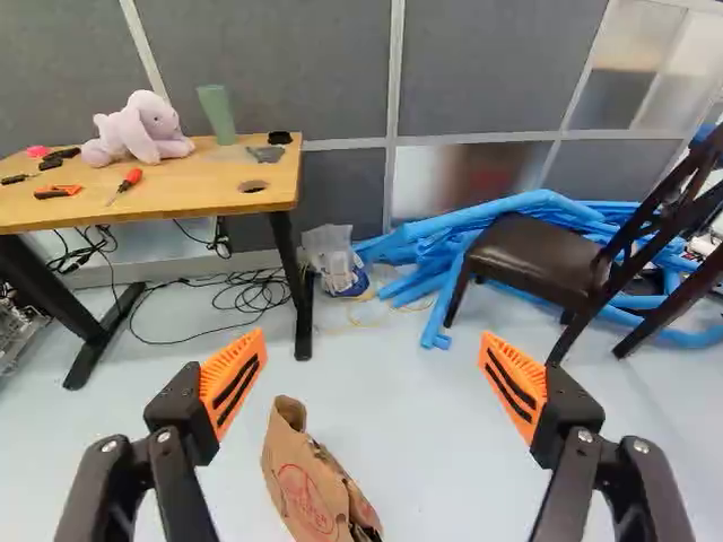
### What distance is the surface at column 558, row 494 from the camera at? Tell me briefly.
Roughly 8.5cm.

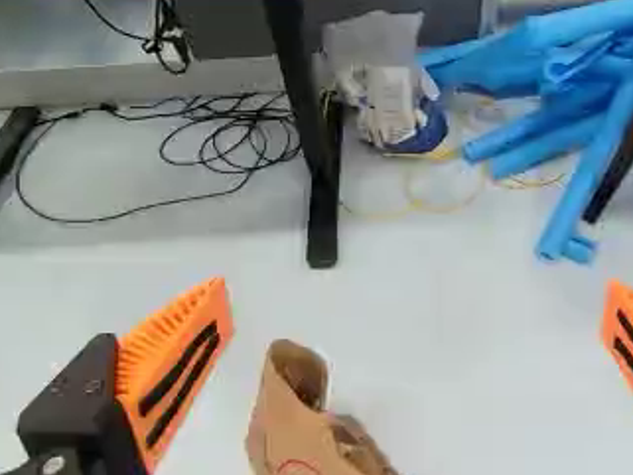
### What distance is the surface at column 182, row 160 from the camera at? Tell me briefly.
Roughly 136.9cm.

